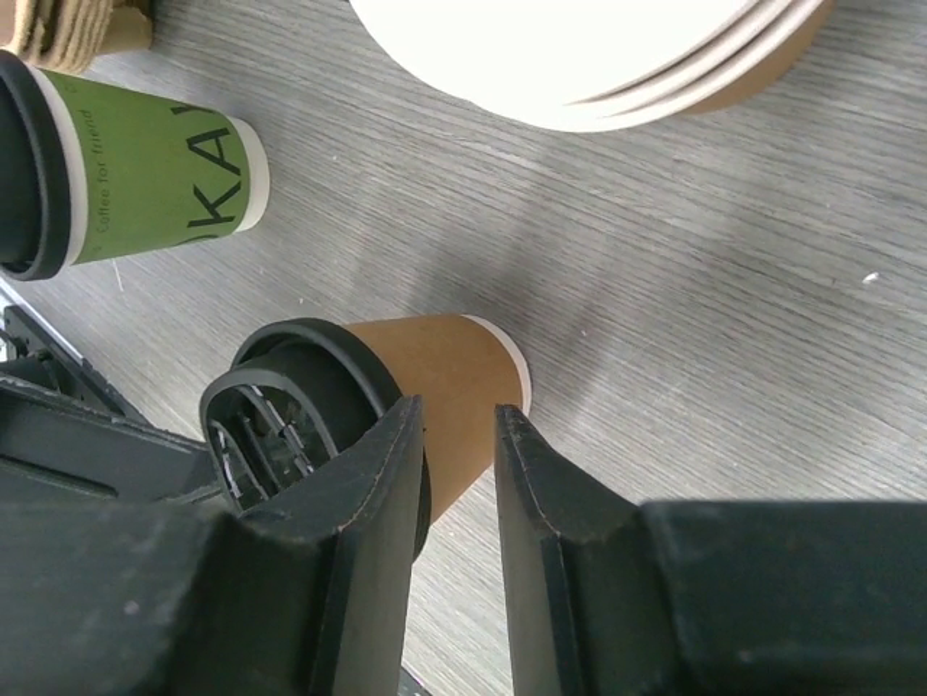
Input: How far does the brown cup at [458, 361] sit from the gripper fingertips (m)?
Output: About 0.048 m.
Input: To get my fingers lined up with the green cup at [136, 173], which way and how far do I move sideways (m)?
Output: 0.135 m to the left.
Input: Tell me the along-axis distance from the gripper's tips to the green cup at [136, 173]. (Unit: m)
Output: About 0.123 m.
